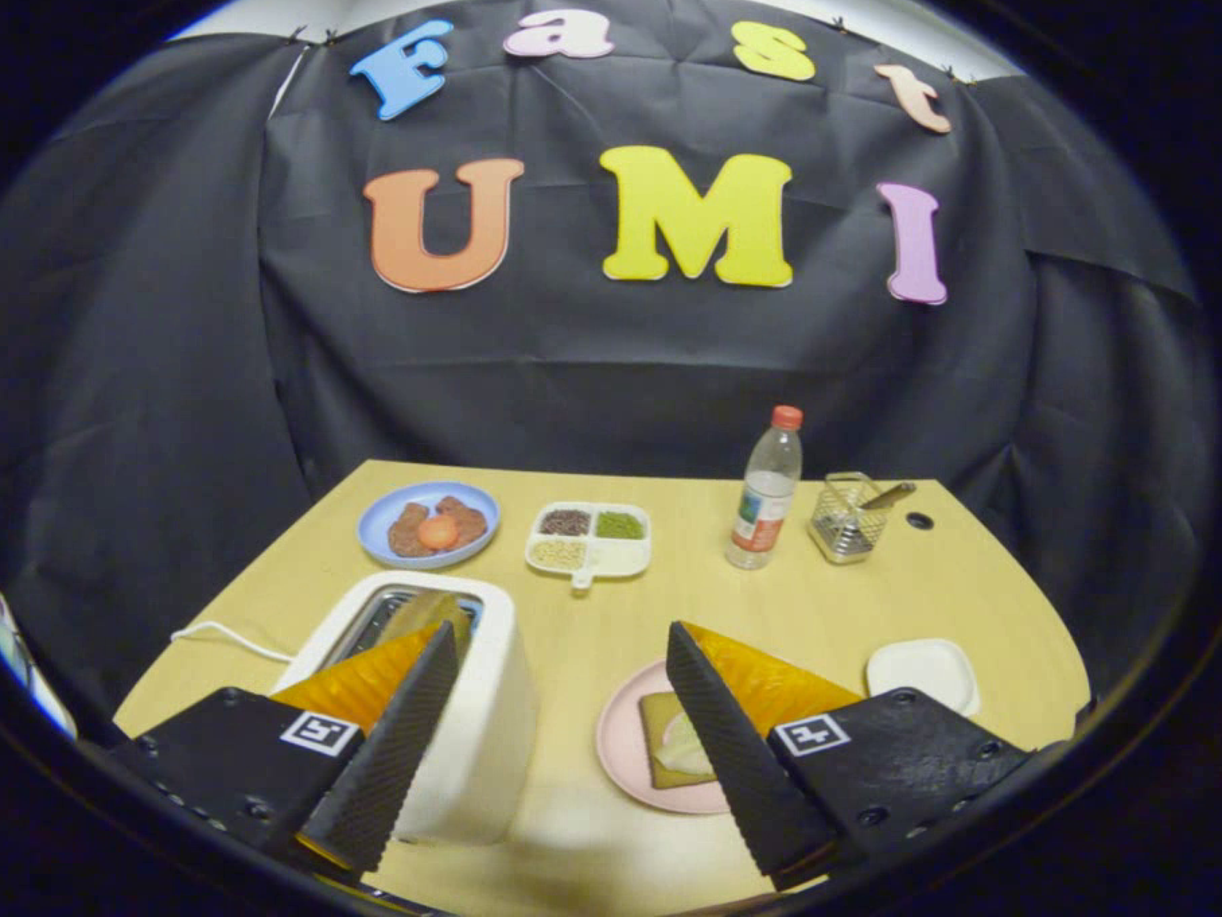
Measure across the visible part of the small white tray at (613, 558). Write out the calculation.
Real size ≈ 15.7 cm
Opposite edges: (527, 543), (650, 550)
Apparent size = √((650 − 527)² + (550 − 543)²) = 123 px
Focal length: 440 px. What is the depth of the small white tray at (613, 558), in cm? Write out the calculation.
Depth = focal length × real size ÷ apparent size = 440 × 15.7 ÷ 123 = 56.2 cm
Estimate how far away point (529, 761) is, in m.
0.249
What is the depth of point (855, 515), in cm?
46.6
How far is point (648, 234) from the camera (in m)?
0.698
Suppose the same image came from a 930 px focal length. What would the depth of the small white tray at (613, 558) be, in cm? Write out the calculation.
Depth = focal length × real size ÷ apparent size = 930 × 15.7 ÷ 123 = 118.7 cm
